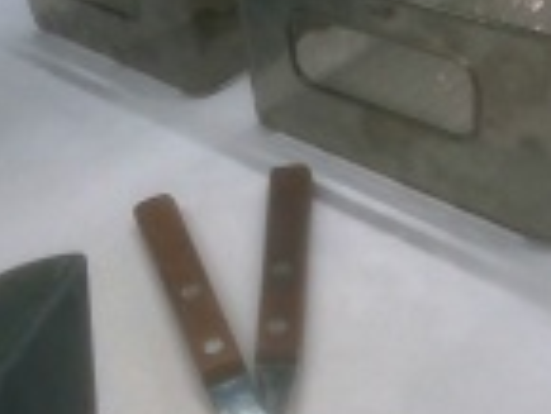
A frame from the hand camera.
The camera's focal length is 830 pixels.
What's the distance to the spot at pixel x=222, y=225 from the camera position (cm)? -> Around 31.0 cm
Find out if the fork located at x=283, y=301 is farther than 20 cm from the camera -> Yep
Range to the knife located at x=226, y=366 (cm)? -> Around 23.9 cm
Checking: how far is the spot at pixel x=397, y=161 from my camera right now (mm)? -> Around 309 mm
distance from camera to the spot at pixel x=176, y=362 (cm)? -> Around 25.7 cm
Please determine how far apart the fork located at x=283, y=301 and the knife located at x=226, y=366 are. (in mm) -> Around 31 mm
